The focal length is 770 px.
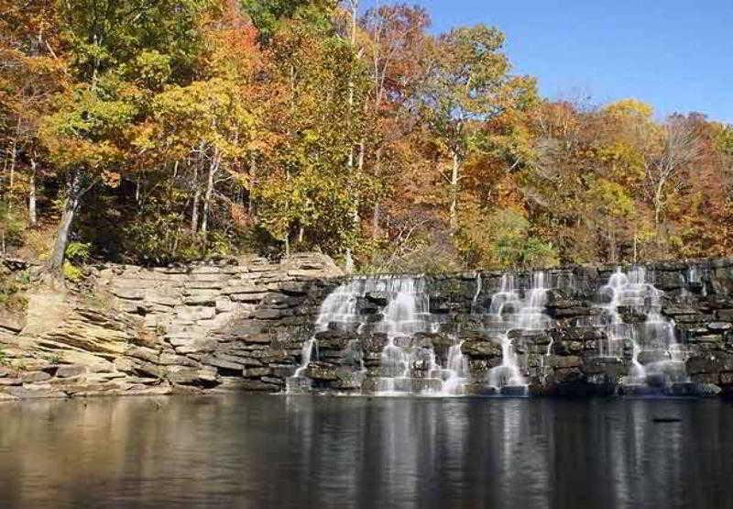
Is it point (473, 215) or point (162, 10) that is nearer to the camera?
point (162, 10)

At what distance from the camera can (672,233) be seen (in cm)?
3812

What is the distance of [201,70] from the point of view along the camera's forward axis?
28562 mm

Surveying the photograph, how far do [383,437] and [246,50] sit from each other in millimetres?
23849

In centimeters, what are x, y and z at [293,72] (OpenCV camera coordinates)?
(-306, -761, 3222)

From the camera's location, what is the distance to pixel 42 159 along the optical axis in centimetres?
2764

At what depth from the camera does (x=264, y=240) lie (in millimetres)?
30750

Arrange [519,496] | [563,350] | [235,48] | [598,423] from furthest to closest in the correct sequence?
[235,48] > [563,350] > [598,423] > [519,496]

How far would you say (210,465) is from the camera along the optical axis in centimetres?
953

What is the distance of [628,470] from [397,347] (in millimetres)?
12763

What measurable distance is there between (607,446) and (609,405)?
6139 mm

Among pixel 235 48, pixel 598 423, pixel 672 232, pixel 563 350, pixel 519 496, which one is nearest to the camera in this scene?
pixel 519 496

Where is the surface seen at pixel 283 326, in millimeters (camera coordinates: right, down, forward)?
(-2542, 2191, 23547)

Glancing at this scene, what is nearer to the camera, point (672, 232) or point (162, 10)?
point (162, 10)

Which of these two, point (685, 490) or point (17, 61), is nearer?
point (685, 490)

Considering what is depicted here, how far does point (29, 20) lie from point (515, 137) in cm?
2283

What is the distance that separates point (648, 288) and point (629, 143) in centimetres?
2118

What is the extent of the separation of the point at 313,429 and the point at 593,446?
4.72 m

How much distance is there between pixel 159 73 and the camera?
22.7 meters

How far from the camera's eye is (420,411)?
1616 centimetres

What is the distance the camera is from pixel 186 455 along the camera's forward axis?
1034 centimetres

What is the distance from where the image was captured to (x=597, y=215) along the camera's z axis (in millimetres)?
37281

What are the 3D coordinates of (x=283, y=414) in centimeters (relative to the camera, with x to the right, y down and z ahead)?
(-172, 330, 1589)
